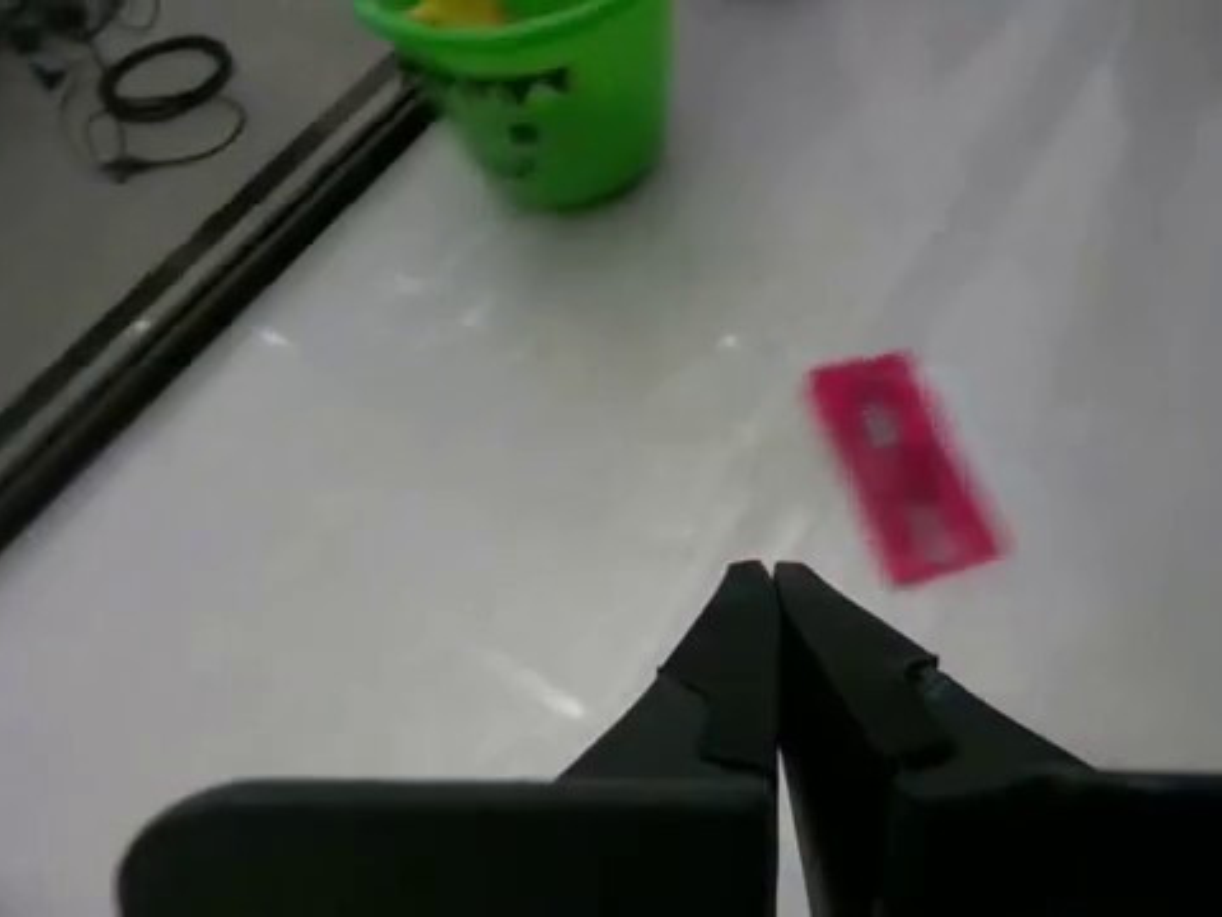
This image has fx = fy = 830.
The slightly motion-smeared red packet less wide than 2 centimeters? Yes or no? no
Please report the distance between the lens and the slightly motion-smeared red packet. approximately 35.8 centimeters
Length of the slightly motion-smeared red packet (longest side)? approximately 11.1 centimeters
